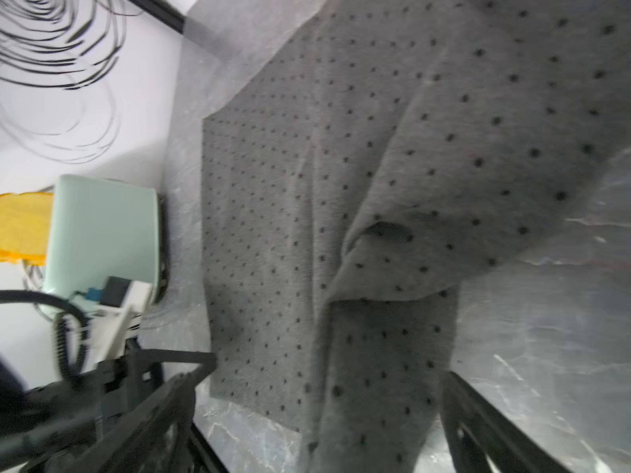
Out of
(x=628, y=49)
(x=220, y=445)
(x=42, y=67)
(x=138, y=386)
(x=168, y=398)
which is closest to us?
(x=168, y=398)

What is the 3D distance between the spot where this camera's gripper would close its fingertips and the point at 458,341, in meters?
0.113

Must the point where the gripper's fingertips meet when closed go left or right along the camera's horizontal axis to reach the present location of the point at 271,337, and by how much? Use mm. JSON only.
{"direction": "left", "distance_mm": 47}

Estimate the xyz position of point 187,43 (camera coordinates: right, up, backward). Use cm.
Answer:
(-28.2, 39.6, -58.2)

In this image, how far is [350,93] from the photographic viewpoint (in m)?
0.223

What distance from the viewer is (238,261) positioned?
1.085 feet

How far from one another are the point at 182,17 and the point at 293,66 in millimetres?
543

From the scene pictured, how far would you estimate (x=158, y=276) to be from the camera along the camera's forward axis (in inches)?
19.79

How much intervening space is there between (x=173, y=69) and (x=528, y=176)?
798mm

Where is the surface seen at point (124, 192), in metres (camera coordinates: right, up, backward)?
(-0.367, 0.078, -0.508)

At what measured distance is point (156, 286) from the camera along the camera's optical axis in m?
0.496

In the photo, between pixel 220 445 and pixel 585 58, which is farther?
pixel 220 445

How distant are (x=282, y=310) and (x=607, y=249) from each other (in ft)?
0.760

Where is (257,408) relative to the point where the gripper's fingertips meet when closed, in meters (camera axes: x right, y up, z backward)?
(-0.062, -0.119, -0.185)

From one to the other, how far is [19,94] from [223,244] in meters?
0.523

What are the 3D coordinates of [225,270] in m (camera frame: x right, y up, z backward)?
(-0.119, -0.042, -0.350)

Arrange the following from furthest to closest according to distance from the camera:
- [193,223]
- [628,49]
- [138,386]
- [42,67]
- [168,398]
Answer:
[42,67] > [193,223] > [138,386] > [628,49] > [168,398]

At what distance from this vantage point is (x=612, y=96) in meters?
0.124

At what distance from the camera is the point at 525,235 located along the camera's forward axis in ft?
0.450

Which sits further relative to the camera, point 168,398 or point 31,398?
point 31,398

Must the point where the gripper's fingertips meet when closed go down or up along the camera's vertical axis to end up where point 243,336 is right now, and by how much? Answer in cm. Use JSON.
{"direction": "down", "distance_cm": 5.9}

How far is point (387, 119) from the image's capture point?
0.653ft

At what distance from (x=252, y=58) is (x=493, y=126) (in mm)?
349

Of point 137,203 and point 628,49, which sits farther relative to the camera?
point 137,203

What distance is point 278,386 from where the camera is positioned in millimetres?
261

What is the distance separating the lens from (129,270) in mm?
476

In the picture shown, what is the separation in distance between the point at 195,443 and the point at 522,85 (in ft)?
1.640
